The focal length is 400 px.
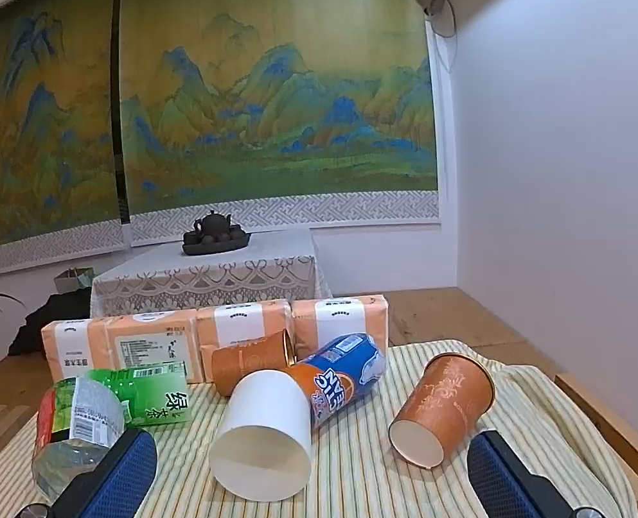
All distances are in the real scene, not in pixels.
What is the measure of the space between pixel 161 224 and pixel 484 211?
56.80 inches

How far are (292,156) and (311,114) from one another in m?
0.217

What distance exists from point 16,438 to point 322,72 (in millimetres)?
1769

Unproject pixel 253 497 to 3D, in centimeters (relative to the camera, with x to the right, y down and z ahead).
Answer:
(-5.0, 17.9, 25.7)

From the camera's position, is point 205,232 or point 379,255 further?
point 379,255

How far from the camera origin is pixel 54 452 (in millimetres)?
210

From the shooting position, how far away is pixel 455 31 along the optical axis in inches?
60.59

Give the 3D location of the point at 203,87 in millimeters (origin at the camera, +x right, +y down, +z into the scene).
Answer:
(-522, -811, 1669)

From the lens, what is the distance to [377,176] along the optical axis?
1.796 meters

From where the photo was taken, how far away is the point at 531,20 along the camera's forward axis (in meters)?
0.981

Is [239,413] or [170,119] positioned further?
[170,119]

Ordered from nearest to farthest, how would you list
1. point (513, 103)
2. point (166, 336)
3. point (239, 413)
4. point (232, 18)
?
1. point (239, 413)
2. point (166, 336)
3. point (513, 103)
4. point (232, 18)

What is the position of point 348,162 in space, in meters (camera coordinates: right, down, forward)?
(0.134, -0.446, 1.778)

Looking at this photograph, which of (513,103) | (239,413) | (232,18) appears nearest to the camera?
(239,413)

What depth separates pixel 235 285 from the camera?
1132 mm

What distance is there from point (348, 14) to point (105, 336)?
179.6 cm

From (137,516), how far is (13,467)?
6.80 inches

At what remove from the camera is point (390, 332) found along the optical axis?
4.563ft

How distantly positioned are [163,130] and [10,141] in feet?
3.078

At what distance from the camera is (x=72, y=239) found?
5.683ft

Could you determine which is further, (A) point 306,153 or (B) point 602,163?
(A) point 306,153

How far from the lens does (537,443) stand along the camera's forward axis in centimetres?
29.5

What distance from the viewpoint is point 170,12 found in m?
1.575
